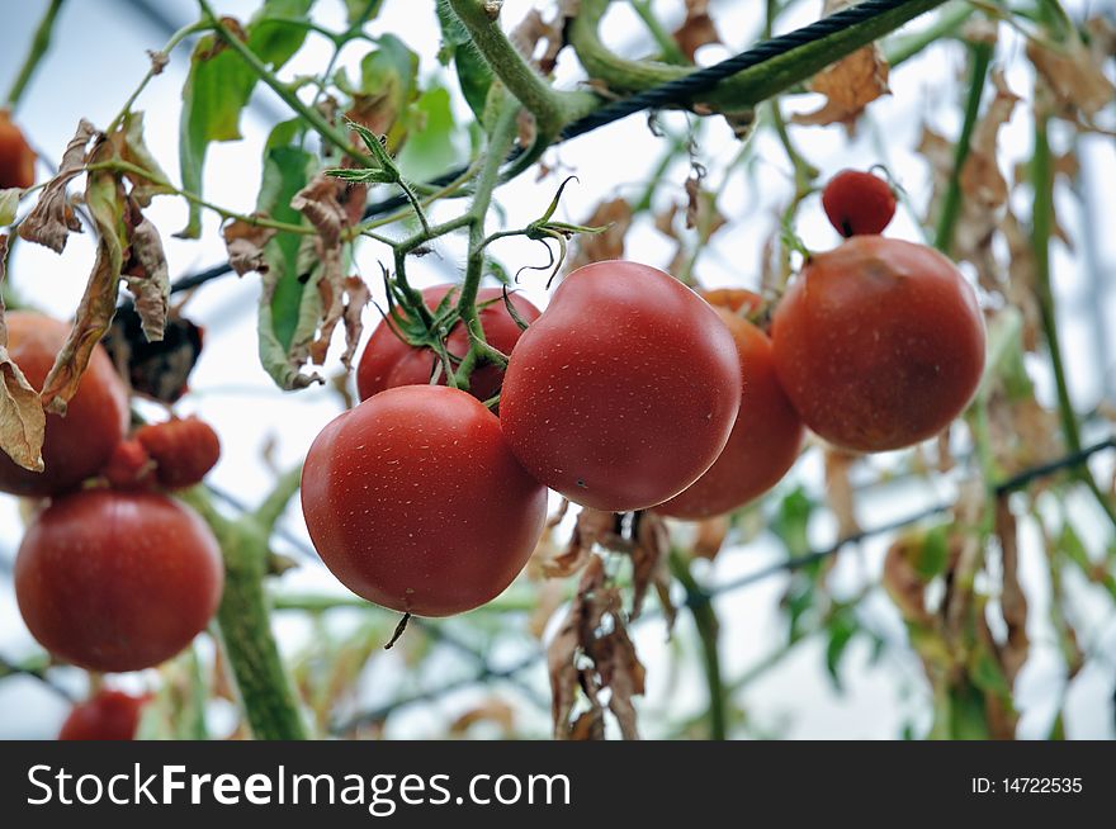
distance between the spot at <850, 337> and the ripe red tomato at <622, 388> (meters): 0.126
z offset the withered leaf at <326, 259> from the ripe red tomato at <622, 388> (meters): 0.081
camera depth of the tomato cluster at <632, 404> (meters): 0.505
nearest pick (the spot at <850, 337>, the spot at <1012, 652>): spot at <850, 337>
